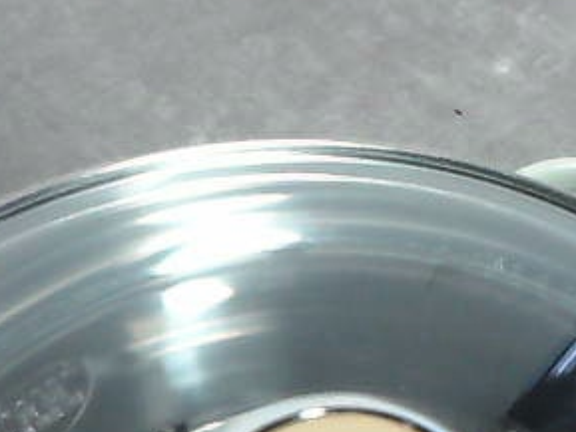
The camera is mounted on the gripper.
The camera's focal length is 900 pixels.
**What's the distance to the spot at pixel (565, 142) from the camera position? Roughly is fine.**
The depth is 41 cm.

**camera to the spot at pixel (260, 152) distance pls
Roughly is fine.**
The camera is 19 cm from the spot at pixel (260, 152).

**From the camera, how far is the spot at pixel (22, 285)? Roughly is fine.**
Its depth is about 18 cm.

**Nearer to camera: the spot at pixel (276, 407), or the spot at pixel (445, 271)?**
I'd say the spot at pixel (276, 407).

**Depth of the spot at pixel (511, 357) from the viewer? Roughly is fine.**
Somewhere near 18 cm.

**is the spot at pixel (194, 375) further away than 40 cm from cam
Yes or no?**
No.

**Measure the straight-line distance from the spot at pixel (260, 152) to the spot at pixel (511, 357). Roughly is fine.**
About 7 cm.

